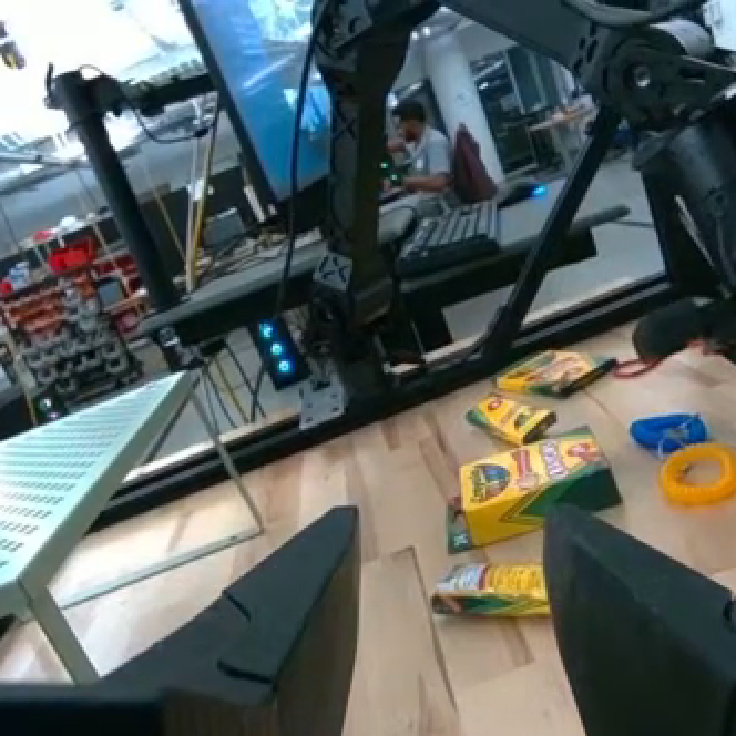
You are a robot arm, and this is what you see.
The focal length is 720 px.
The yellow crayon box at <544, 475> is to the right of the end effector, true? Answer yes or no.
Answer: yes
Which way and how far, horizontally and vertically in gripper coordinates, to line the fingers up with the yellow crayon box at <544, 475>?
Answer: right by 8.8 centimeters, down by 14.4 centimeters
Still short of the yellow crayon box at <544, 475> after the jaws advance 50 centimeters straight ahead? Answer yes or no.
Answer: no
